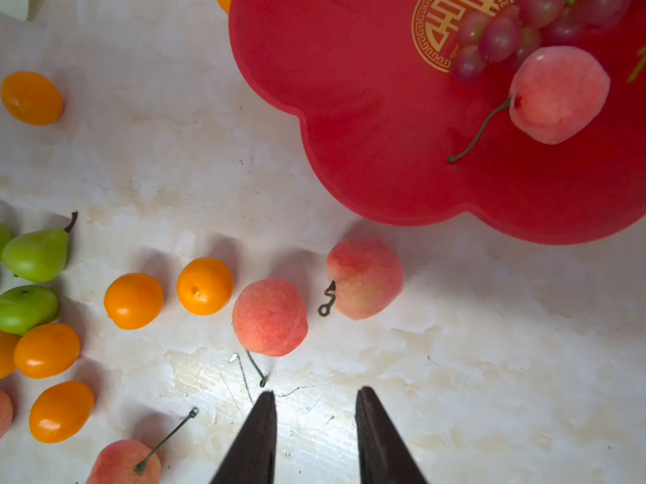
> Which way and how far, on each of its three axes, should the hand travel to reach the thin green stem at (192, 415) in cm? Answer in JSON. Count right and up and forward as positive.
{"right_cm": -7.9, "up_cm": -9.9, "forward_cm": 6.4}
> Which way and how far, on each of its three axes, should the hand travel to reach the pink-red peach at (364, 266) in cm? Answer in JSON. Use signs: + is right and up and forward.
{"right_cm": 2.6, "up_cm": 0.6, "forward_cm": 6.7}
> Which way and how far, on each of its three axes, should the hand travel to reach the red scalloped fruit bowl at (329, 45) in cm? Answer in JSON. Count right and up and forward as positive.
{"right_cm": 1.0, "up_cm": 10.2, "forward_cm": 14.9}
